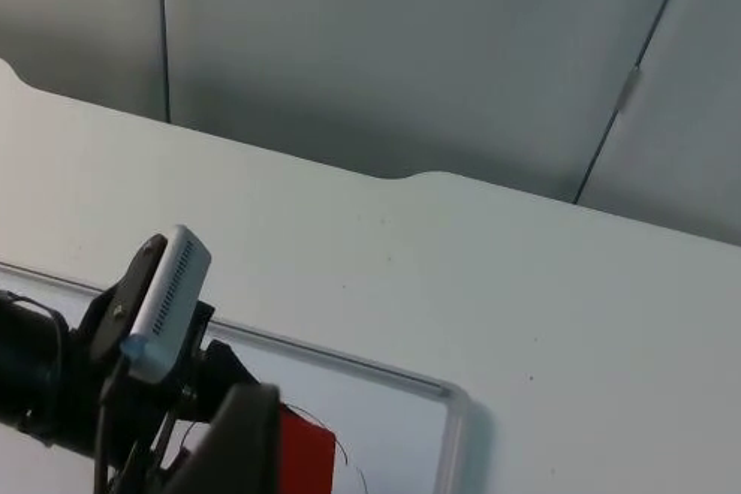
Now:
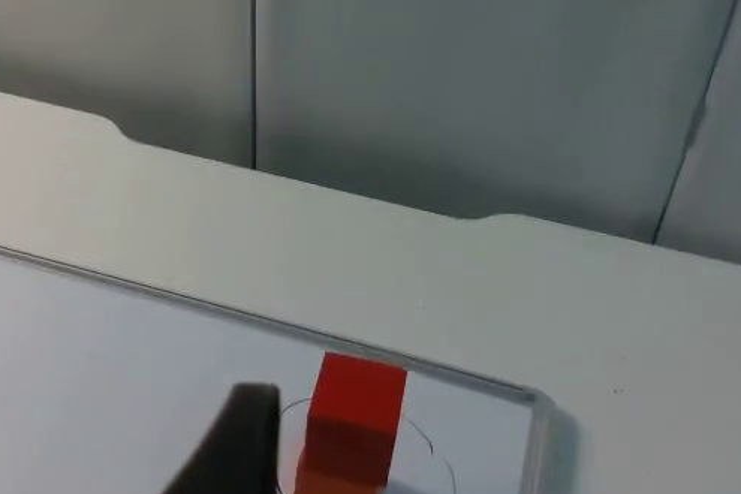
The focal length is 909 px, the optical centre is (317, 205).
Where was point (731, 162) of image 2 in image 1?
[660, 128]
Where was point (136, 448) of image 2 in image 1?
[40, 472]
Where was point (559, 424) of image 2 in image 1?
[474, 419]
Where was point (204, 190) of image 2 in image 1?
[110, 151]
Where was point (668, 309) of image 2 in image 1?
[588, 280]
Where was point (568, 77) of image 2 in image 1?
[497, 37]
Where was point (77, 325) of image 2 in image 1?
out of view
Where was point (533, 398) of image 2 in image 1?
[449, 395]
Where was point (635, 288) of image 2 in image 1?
[556, 257]
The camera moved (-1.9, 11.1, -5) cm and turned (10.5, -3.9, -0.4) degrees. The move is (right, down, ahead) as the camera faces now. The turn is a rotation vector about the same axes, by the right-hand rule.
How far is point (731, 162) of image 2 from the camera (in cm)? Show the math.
Same point in image 1: (660, 128)
Lens distortion: small
Without the rotation = (660, 128) rotated by (-10.5, 3.9, 0.4) degrees = (733, 298)
Shift in y = 298 − 162 = 136 px
Pixels from centre = 298 − 205 = 93 px
Depth = (focal length × move down − pixels from centre × move ahead) ÷ shift = (909 × 11.1 − 93 × (-5)) ÷ 136 = (10089.9 − (-465)) ÷ 136 = 10554.9 ÷ 136 = 77.6 cm
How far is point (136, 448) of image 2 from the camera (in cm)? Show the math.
Same point in image 1: (40, 472)
Lens distortion: small
Without the rotation = (40, 472) rotated by (-10.5, 3.9, 0.4) degrees = (86, 656)
Shift in y = 656 − 448 = 208 px
Pixels from centre = 656 − 205 = 451 px
Depth = (focal length × move down − pixels from centre × move ahead) ÷ shift = (909 × 11.1 − 451 × (-5)) ÷ 208 = (10089.9 − (-2255)) ÷ 208 = 12344.9 ÷ 208 = 59.4 cm
